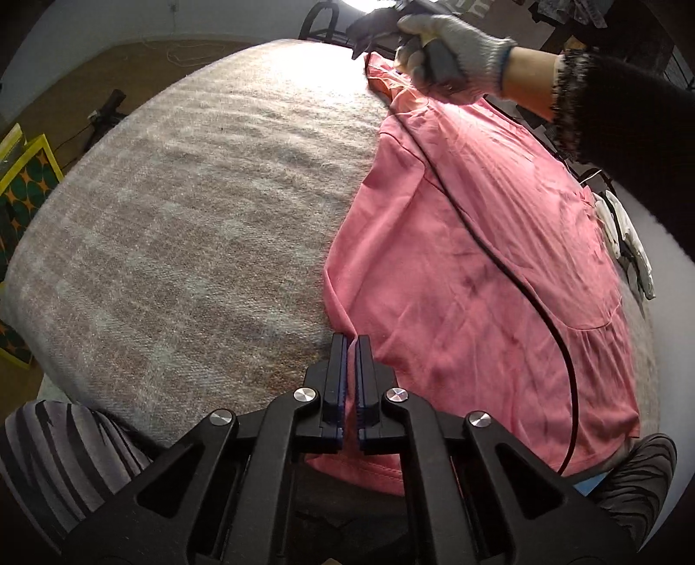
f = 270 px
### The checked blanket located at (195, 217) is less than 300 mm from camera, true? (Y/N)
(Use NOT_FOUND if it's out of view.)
Y

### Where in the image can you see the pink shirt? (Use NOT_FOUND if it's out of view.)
(478, 260)

